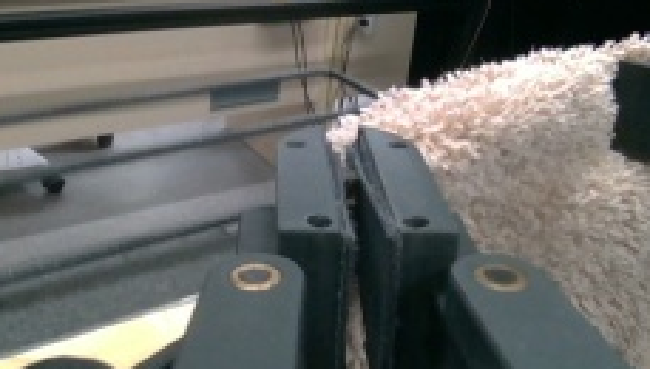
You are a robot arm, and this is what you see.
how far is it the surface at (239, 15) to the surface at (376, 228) 1109 millimeters
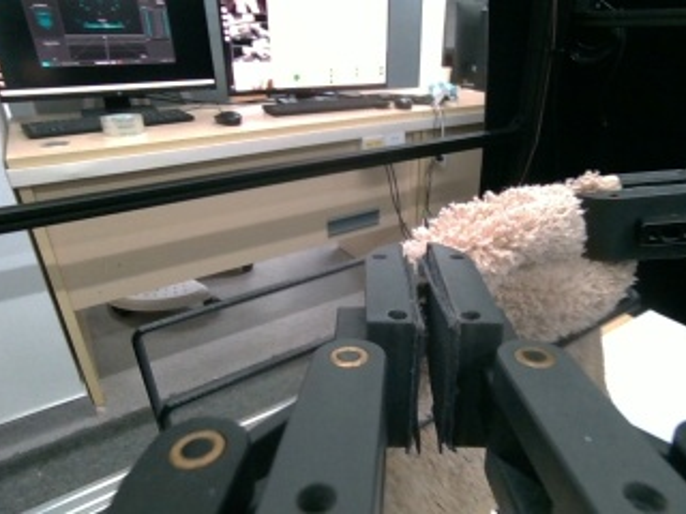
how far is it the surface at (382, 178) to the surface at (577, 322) 1495 millimeters
